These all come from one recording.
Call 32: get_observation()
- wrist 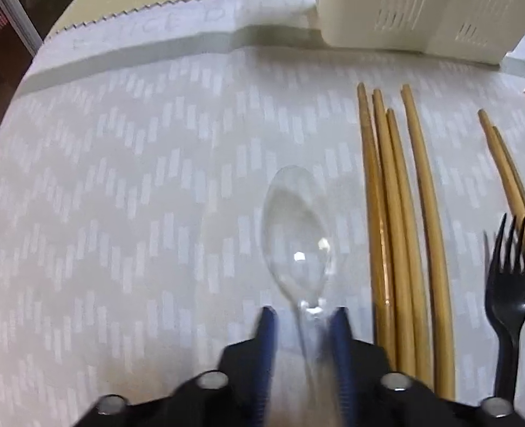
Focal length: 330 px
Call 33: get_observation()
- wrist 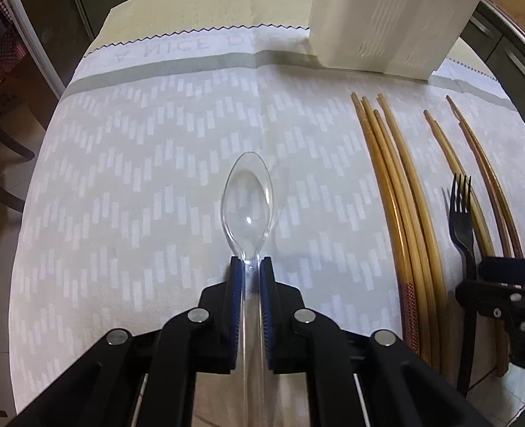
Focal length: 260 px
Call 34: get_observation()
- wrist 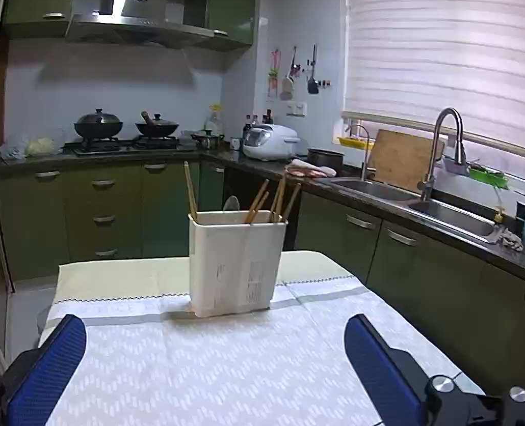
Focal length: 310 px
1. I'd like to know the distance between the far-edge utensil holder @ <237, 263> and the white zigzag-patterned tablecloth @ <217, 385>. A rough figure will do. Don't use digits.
eighteen centimetres
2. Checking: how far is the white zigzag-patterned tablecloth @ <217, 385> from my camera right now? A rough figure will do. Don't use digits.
thirty-four centimetres
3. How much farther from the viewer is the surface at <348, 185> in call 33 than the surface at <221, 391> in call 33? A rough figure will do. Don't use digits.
five centimetres
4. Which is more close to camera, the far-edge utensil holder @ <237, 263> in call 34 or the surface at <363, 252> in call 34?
the far-edge utensil holder @ <237, 263> in call 34
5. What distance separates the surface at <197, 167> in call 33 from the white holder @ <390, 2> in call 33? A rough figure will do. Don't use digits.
nineteen centimetres
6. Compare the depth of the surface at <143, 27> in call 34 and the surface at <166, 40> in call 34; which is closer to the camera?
the surface at <143, 27> in call 34
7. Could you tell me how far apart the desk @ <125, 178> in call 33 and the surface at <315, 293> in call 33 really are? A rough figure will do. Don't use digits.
thirteen centimetres
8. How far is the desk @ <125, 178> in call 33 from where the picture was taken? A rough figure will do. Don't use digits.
fourteen centimetres
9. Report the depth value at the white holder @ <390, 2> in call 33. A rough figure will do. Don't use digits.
twelve centimetres
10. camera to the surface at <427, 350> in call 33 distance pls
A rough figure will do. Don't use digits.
twelve centimetres
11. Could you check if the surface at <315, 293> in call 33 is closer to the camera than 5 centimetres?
no
